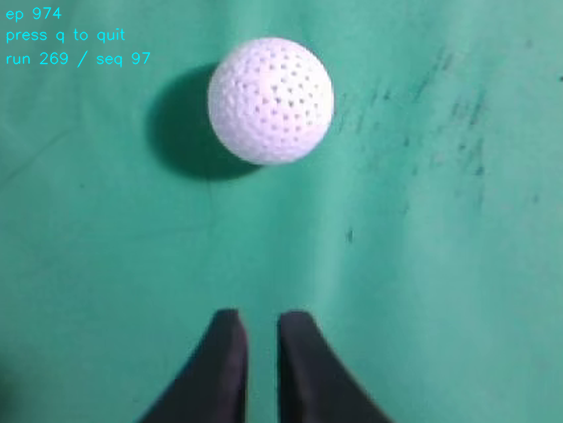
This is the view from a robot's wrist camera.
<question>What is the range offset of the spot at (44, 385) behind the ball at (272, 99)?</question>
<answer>0.035 metres more distance.</answer>
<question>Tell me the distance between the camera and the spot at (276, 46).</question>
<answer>Depth: 0.199 metres.</answer>
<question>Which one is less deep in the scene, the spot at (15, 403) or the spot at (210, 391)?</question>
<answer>Going with the spot at (210, 391).</answer>
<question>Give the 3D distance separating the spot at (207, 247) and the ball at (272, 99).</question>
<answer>That's roughly 0.064 metres.</answer>
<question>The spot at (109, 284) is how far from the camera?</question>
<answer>About 0.226 metres.</answer>
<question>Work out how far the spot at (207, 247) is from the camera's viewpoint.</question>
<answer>Its depth is about 0.229 metres.</answer>
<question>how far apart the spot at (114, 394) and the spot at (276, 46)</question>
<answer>Roughly 0.130 metres in a straight line.</answer>
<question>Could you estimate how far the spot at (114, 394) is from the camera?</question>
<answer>The spot at (114, 394) sits about 0.227 metres away.</answer>
